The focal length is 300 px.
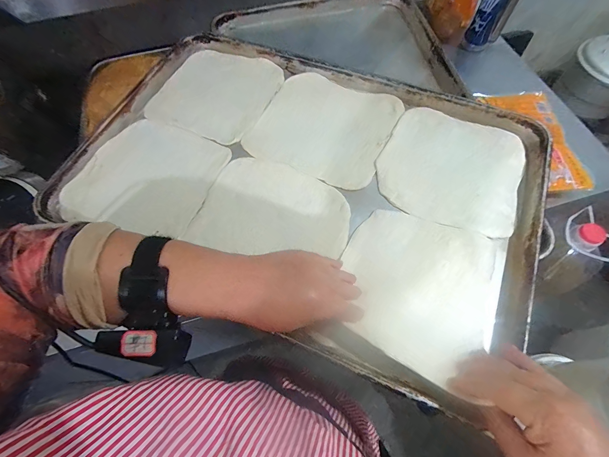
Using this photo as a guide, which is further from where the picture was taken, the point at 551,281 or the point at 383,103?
the point at 551,281

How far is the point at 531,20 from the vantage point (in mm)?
1246

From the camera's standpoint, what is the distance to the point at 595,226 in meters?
0.902

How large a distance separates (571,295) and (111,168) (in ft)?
5.450

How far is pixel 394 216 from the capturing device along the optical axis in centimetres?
38.2

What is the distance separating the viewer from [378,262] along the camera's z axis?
1.180 feet

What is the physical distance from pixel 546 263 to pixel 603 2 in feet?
3.830

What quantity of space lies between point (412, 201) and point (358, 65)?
370mm

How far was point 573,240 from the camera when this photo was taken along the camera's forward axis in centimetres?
93.8

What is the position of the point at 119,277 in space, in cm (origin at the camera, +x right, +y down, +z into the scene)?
(-14.8, 3.9, 23.7)

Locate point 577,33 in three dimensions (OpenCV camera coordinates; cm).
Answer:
(121.5, -86.7, 131.9)

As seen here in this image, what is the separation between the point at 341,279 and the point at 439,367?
0.423 ft

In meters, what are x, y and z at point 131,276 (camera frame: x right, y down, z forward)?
(-0.139, 0.038, 0.237)

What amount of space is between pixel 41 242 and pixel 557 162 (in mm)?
859

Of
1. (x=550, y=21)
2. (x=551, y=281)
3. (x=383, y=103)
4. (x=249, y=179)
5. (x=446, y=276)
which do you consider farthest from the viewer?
(x=550, y=21)

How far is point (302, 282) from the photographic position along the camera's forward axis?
0.856 feet

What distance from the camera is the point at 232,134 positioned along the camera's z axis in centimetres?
45.2

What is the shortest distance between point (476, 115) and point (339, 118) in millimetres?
200

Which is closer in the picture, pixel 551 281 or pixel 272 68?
pixel 272 68

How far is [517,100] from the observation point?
0.714m

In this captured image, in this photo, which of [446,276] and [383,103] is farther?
[383,103]

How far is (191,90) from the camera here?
502 mm

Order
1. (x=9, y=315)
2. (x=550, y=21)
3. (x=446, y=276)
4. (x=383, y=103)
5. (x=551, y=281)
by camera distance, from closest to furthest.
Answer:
(x=9, y=315), (x=446, y=276), (x=383, y=103), (x=551, y=281), (x=550, y=21)
